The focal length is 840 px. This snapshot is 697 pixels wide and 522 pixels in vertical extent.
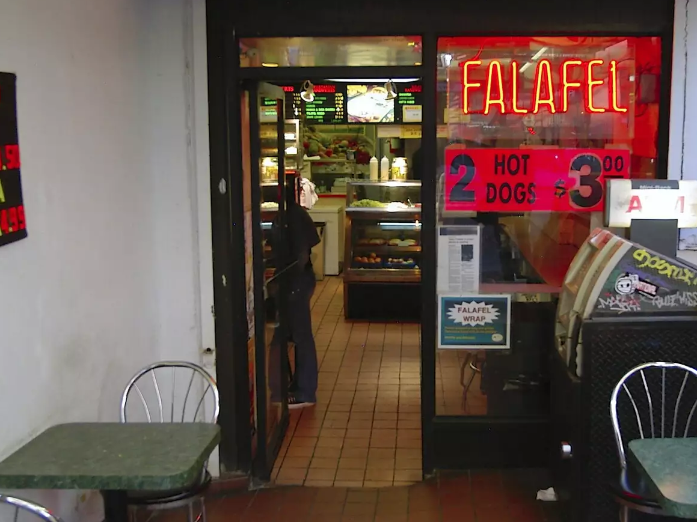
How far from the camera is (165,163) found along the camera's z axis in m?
4.79

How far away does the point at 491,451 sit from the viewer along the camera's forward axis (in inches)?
201

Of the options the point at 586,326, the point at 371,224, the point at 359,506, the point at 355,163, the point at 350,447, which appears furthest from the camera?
the point at 355,163

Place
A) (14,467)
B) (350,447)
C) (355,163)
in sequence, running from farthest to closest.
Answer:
1. (355,163)
2. (350,447)
3. (14,467)

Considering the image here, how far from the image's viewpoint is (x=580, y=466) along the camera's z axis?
4032mm

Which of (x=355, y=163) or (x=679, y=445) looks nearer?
(x=679, y=445)

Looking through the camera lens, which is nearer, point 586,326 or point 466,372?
point 586,326

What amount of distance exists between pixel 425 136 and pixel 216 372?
1836 mm

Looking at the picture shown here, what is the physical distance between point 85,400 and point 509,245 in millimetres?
2576

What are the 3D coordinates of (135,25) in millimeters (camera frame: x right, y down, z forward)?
(-1156, -1276, 4586)

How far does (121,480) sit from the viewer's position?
2.87 meters

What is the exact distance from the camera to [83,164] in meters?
3.91

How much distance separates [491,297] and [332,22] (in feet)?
6.01

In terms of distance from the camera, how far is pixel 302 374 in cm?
657

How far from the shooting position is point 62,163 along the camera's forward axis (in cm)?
369

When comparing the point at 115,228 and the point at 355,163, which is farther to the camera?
the point at 355,163

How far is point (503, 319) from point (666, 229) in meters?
1.07

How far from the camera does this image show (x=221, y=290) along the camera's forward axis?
4881 mm

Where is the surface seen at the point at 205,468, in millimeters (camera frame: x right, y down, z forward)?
(-673, 976, 3941)

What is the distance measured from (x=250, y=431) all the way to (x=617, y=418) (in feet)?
7.23

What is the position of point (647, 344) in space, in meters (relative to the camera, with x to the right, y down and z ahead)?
(1.41, 0.40, 3.99)

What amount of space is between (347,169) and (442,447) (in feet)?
27.7

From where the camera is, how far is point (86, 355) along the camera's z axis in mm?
3896
